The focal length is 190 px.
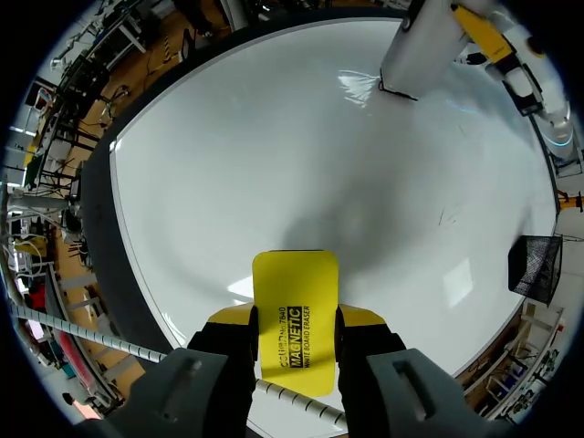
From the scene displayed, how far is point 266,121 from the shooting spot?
6.57 inches

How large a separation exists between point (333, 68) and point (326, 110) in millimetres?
66

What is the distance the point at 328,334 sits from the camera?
93mm

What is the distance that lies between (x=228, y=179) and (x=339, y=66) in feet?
0.592

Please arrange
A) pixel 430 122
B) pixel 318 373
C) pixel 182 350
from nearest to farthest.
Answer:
pixel 182 350
pixel 318 373
pixel 430 122

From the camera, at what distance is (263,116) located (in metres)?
0.167

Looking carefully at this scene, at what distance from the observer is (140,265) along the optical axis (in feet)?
0.572

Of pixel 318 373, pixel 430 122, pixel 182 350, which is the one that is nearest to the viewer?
pixel 182 350

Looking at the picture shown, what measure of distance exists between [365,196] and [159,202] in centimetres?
21.3

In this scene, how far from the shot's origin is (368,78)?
6.33 inches

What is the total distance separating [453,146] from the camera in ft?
0.506

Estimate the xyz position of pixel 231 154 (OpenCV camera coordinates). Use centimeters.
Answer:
(-6.2, -6.6, 16.9)

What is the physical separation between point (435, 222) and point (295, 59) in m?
0.238

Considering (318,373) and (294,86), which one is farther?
(294,86)

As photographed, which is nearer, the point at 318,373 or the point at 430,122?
the point at 318,373

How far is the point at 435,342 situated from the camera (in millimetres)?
153

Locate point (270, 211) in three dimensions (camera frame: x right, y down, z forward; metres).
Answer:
(-0.023, -0.011, 0.166)

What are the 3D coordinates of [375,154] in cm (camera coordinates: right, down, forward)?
(7.3, -6.4, 16.0)

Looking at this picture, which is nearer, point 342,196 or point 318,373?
point 318,373

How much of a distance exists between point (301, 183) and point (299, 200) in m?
0.014

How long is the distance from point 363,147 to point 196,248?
0.186 m

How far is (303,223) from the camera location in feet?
0.538

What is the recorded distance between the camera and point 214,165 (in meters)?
0.170
